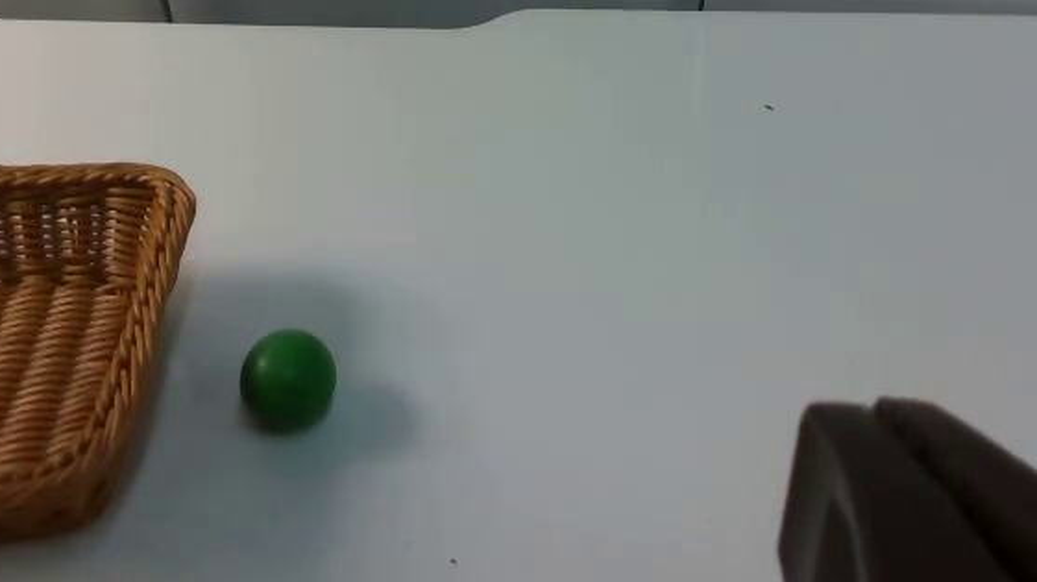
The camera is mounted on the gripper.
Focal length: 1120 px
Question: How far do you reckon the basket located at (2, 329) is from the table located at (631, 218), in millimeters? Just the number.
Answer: 330

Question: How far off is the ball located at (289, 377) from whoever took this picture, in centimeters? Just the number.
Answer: 50.1

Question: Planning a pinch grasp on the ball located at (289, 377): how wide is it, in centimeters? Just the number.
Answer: 4.4

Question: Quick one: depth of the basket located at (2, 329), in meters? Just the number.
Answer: 0.552

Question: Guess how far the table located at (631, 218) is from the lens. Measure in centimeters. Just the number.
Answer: 62.2

